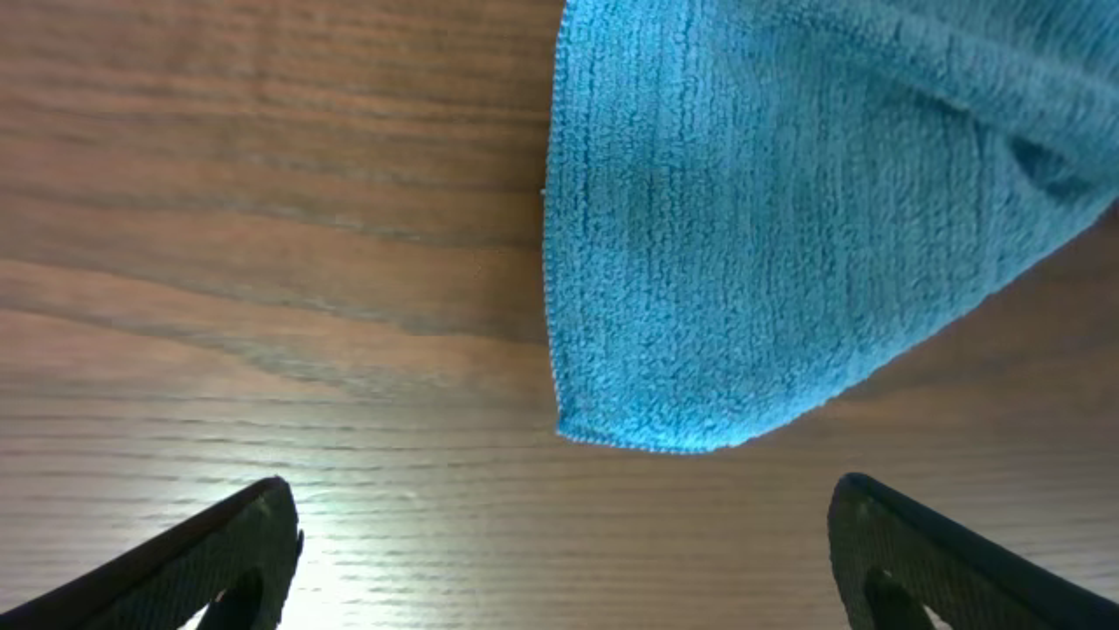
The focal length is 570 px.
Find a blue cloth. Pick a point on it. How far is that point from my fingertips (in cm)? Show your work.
Where the fingertips would meet: at (553, 521), depth ≈ 9.5 cm
Blue cloth: at (829, 158), depth ≈ 16.9 cm
Forward = object depth - fingertip depth = 16.9 - 9.5 = 7.4 cm
Right of the fingertips ≈ 8.2 cm
Down from the fingertips ≈ -8.1 cm
Straight-line distance = √(forward² + right² + down²) = √(7.4² + 8.2² + (-8.1)²) = 13.7 cm
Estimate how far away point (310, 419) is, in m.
0.165
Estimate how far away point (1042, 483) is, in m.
0.189
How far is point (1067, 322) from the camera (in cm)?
18.7
